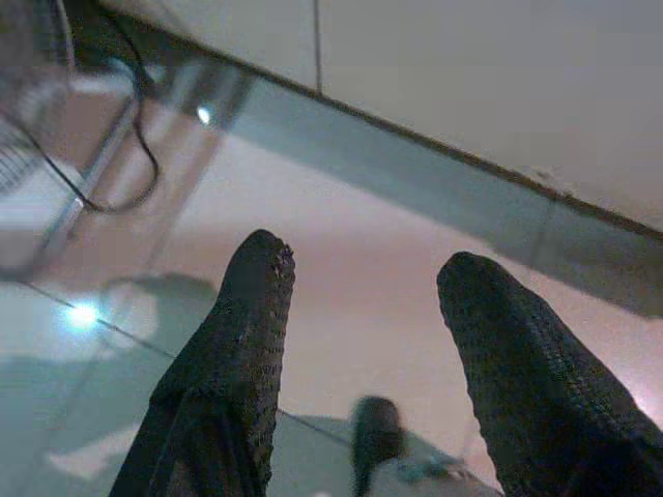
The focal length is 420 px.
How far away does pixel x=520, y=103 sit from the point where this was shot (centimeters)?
45.6 cm.
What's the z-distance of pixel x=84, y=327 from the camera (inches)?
26.4 in.
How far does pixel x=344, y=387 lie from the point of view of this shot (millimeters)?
631 mm.
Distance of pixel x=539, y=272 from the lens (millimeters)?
672 mm.
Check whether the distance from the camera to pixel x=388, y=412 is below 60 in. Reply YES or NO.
YES.
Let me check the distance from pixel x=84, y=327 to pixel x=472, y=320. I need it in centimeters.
73.6 cm.
